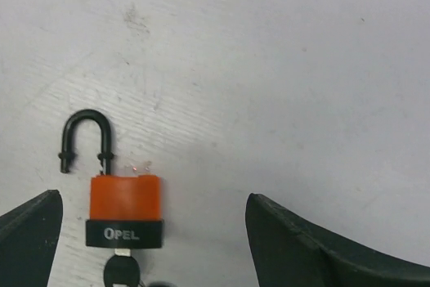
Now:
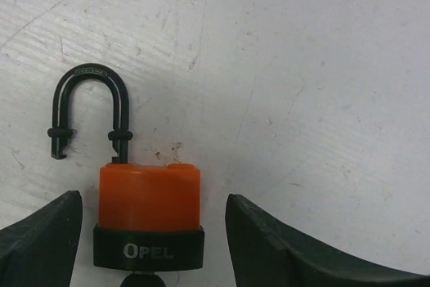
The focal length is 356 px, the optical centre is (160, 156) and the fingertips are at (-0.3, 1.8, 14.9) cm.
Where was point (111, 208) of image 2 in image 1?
[97, 205]
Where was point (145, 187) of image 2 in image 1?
[120, 190]
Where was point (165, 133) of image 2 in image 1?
[139, 155]
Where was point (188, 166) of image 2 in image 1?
[152, 176]
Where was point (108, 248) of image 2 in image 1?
[94, 232]
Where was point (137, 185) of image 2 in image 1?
[114, 188]
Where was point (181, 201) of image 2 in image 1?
[146, 199]
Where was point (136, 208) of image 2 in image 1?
[113, 204]
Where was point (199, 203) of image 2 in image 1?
[159, 201]
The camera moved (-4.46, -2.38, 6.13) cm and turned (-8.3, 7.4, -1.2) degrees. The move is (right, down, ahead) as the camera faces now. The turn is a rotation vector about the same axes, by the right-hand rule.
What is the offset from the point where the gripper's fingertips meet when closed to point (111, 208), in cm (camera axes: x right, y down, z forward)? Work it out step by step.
Same point in image 1: (97, 205)
Lens distortion: small
Corrected for the turn = (97, 205) rotated by (8.3, -7.4, 1.2) degrees = (48, 152)
Shift in x = 48 − 111 = -63 px
Pixels from centre = 48 − 160 = -112 px
Depth = (focal length × move right − pixels from centre × move ahead) ÷ shift = (356 × (-4.46) − (-112) × 6.13) ÷ (-63) = (-1587.76 − (-686.56)) ÷ (-63) = -901.2 ÷ (-63) = 14.3 cm
Right of the camera = (x − centre x) × depth ÷ focal length = (111 − 160) × 14.3 ÷ 356 = -2.0 cm
Down from the camera = (y − centre y) × depth ÷ focal length = (208 − 156) × 14.3 ÷ 356 = 2.1 cm
Offset = (right, down, depth) − fingertips = (-2.0, 2.1, 14.3) − (-0.3, 1.8, 14.9) = (-1.7, 0.3, -0.6) cm
If I closed now, would that point be between the fingertips? yes
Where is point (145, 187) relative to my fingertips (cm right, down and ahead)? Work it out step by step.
Same point in image 1: (120, 190)
Lens distortion: small
Corrected for the turn = (120, 190) rotated by (8.3, -7.4, 1.2) degrees = (72, 137)
Shift in x = 72 − 145 = -73 px
Pixels from centre = 72 − 160 = -88 px
Depth = (focal length × move right − pixels from centre × move ahead) ÷ shift = (356 × (-4.46) − (-88) × 6.13) ÷ (-73) = (-1587.76 − (-539.44)) ÷ (-73) = -1048.32 ÷ (-73) = 14.4 cm
Right of the camera = (x − centre x) × depth ÷ focal length = (145 − 160) × 14.4 ÷ 356 = -0.6 cm
Down from the camera = (y − centre y) × depth ÷ focal length = (187 − 156) × 14.4 ÷ 356 = 1.3 cm
Offset = (right, down, depth) − fingertips = (-0.6, 1.3, 14.4) − (-0.3, 1.8, 14.9) = (-0.3, -0.5, -0.5) cm
If I closed now, would that point be between the fingertips? yes
